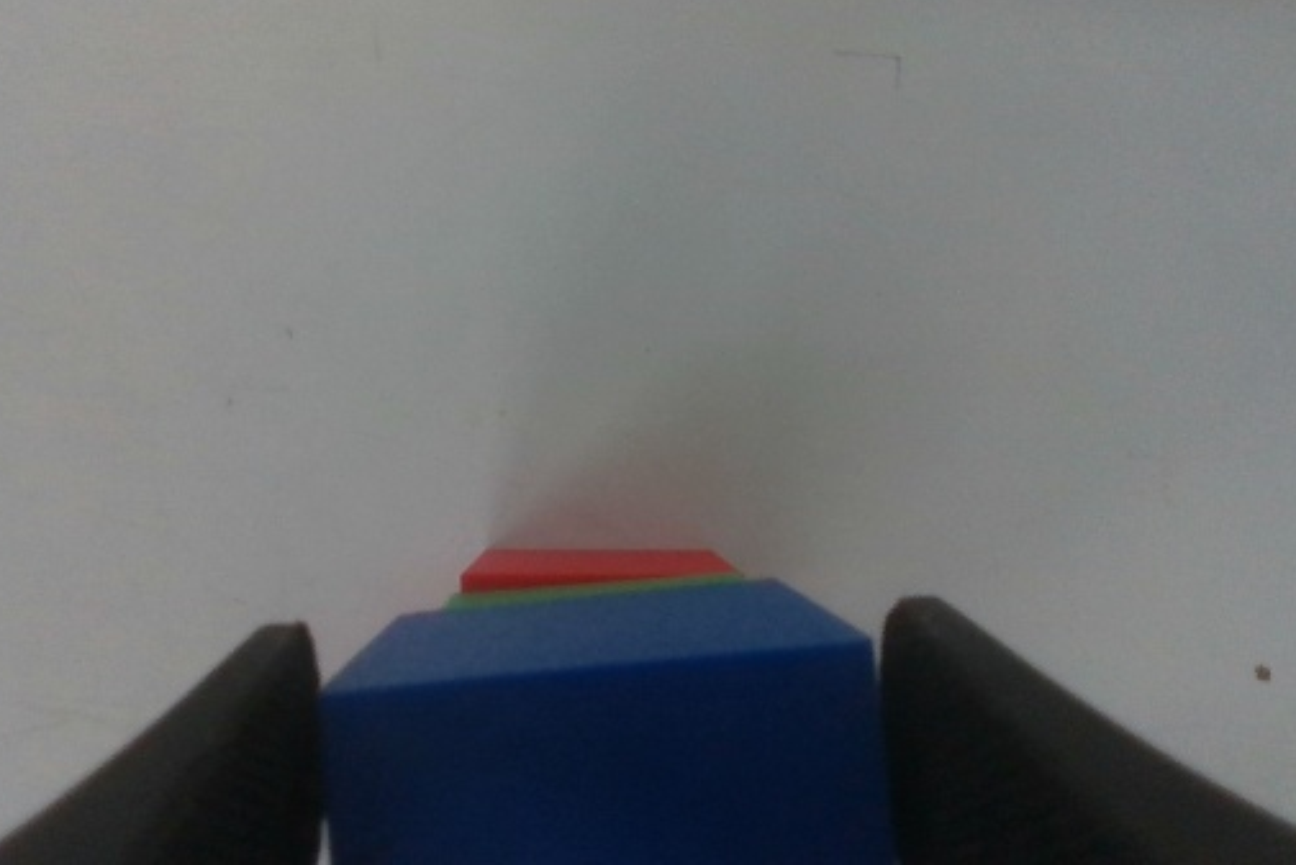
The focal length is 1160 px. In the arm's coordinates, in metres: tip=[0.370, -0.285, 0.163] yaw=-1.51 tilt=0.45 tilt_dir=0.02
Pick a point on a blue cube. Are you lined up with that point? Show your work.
Blue cube: pixel (604, 750)
Going straight down, the gripper lands at: (626, 688)
Gap right in the image ≈ -0.002 m
Gap up in the image ≈ -0.004 m
Image right, in the arm's axes = (cos(yaw), sin(yaw)) = (cos(-1.51), sin(-1.51)) = (0.061, -0.998)
Image up, in the arm's axes = (-sin(yaw), cos(yaw)) = (0.998, 0.061)
Move = gap right * image right + gap up * image up = -0.002 * (0.061, -0.998) + (-0.004) * (0.998, 0.061) = (-0.004, 0.002) m
Goal = tip + move = (0.370, -0.285) + (-0.004, 0.002) = (0.366, -0.283) m
Length of the move = sqrt((-0.004)^2 + 0.002^2) = 0.004 m
Lined up (within 0.02 m)? 0.004 < 0.02, so yes
